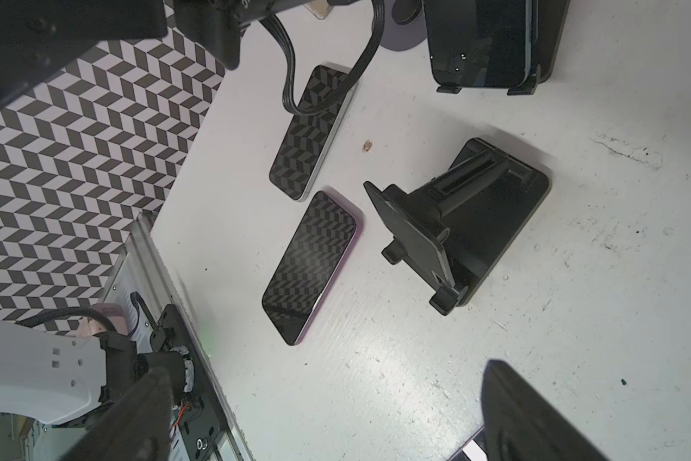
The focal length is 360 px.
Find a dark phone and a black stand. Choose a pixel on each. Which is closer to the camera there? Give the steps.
Dark phone: pixel (321, 239), depth ~ 37.9 cm
Black stand: pixel (484, 180), depth ~ 25.0 cm
Depths: 25.0 < 37.9
Answer: black stand
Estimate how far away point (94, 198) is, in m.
0.613
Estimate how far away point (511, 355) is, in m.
0.257
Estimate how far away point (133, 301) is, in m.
0.612
